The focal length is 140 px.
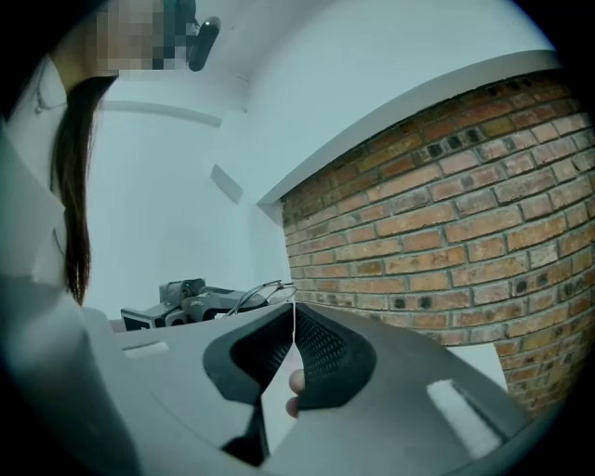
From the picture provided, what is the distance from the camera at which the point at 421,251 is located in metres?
0.317

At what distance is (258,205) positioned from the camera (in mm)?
764

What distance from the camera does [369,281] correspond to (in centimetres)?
43.2

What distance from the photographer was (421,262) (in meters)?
0.315

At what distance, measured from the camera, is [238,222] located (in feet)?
2.500

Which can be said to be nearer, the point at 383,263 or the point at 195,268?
the point at 383,263

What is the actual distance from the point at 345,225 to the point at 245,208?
0.517 meters

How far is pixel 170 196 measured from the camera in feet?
1.879

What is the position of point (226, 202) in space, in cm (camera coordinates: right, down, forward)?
(-42.3, -19.8, 75.9)

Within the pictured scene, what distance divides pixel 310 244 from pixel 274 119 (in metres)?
0.684

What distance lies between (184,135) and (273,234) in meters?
0.910

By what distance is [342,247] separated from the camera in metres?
0.519

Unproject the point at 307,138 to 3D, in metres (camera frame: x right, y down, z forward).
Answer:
(0.032, -0.348, 0.444)

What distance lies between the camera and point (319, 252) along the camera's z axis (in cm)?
60.7

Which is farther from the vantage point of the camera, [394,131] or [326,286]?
[326,286]

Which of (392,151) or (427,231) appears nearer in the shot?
(427,231)

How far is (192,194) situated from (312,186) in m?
0.655

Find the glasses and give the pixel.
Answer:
(265, 290)
